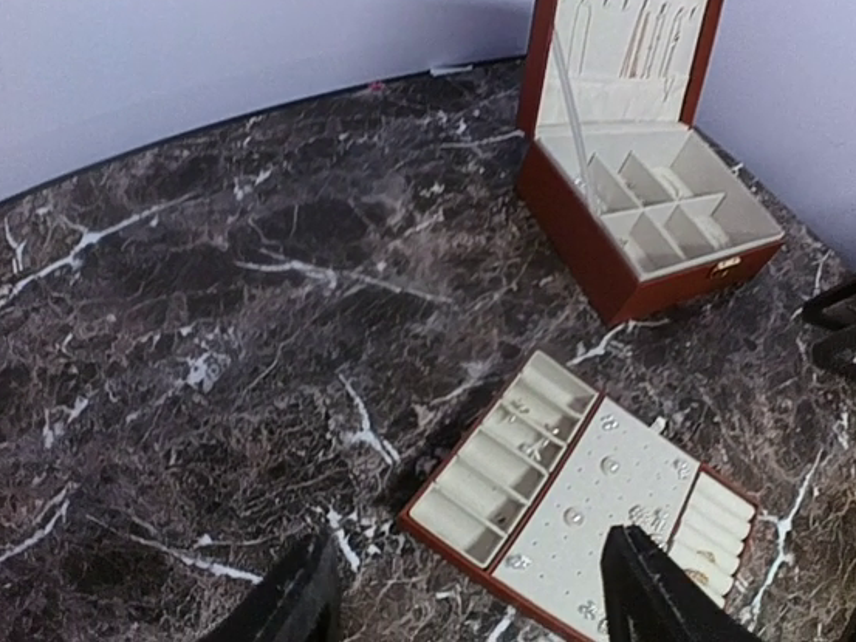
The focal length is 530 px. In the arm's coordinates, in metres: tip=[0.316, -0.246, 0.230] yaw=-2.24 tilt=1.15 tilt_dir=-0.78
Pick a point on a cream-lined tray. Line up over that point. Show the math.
Cream-lined tray: at (558, 466)
Spot straight below the gripper: (376, 621)
Error right in the image ~ 0.105 m
Error up in the image ~ 0.096 m
Image right, in the arm's axes = (cos(yaw), sin(yaw)) = (cos(-2.24), sin(-2.24)) = (-0.620, -0.784)
Image up, in the arm's axes = (-sin(yaw), cos(yaw)) = (0.784, -0.620)
Move = error right * image right + error up * image up = 0.105 * (-0.620, -0.784) + 0.096 * (0.784, -0.620) = (0.010, -0.142) m
Goal = tip + move = (0.316, -0.246) + (0.010, -0.142) = (0.326, -0.388) m
Distance to move = sqrt(0.010**2 + (-0.142)**2) = 0.142 m
Already lined up (within 0.02 m)? 0.142 >= 0.02, so no
